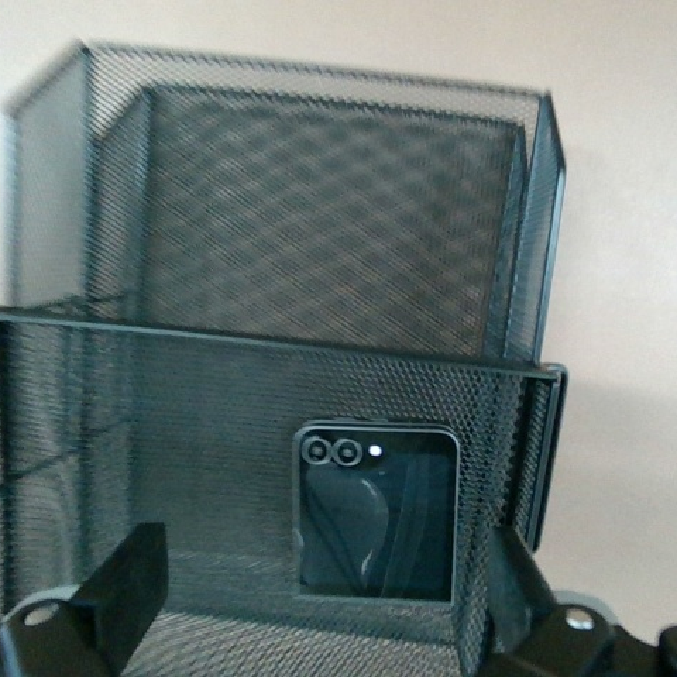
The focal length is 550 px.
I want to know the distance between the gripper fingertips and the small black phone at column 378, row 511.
7.8 cm

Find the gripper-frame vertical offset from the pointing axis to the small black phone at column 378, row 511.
down: 2.4 cm

